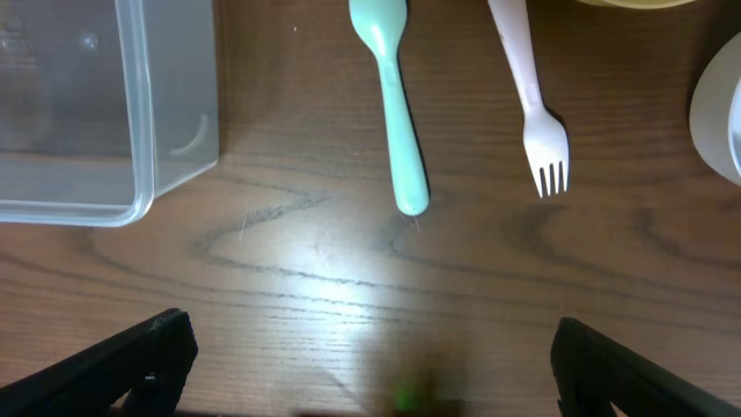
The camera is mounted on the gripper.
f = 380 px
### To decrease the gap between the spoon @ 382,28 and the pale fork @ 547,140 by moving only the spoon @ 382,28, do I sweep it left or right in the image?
Right

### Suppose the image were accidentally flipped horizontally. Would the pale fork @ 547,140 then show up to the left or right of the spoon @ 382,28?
Left

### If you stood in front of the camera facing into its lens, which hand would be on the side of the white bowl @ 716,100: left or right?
Left

